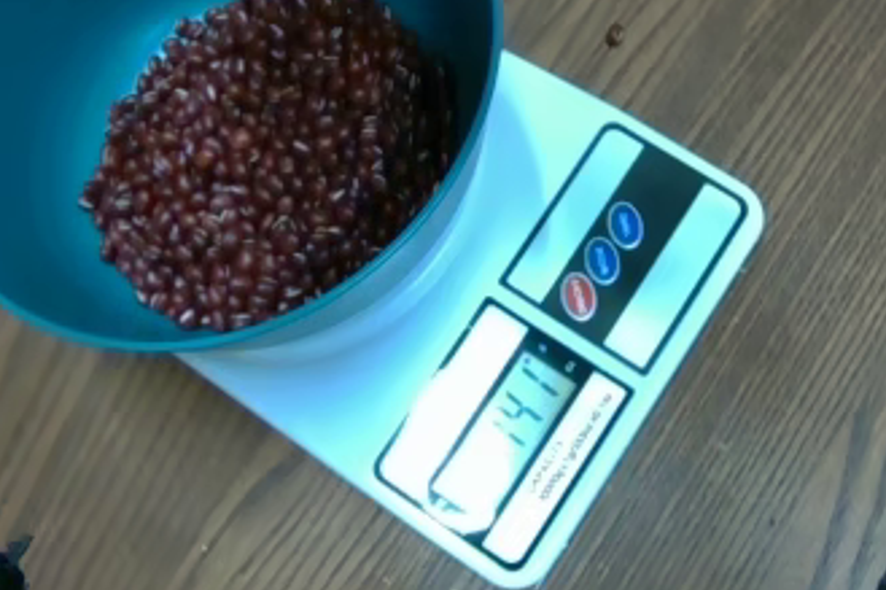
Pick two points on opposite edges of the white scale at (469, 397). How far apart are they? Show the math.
True span ≈ 15.0 cm
Opposite edges: (354, 483), (615, 110)
Apparent span = √((615 − 354)² + (483 − 110)²) = 455 px
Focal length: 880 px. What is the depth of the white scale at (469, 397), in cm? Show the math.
Distance = focal length × true span / apparent span = 880 × 15.0 / 455 = 29.0 cm
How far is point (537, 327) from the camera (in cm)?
28.1
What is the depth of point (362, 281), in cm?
21.0
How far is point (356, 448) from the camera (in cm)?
27.8
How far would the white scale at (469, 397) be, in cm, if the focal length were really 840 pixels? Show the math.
Distance = focal length × true span / apparent span = 840 × 15.0 / 455 = 27.7 cm
